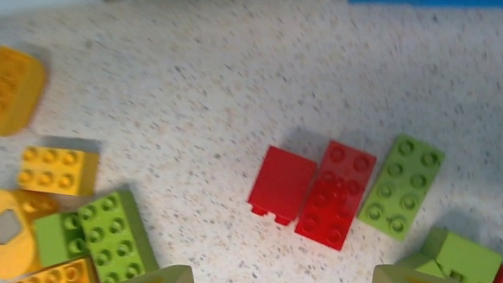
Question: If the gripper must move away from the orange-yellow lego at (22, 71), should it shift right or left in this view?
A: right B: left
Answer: A

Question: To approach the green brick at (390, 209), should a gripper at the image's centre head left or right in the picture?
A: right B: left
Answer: A

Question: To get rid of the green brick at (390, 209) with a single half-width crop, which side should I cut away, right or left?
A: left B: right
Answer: B

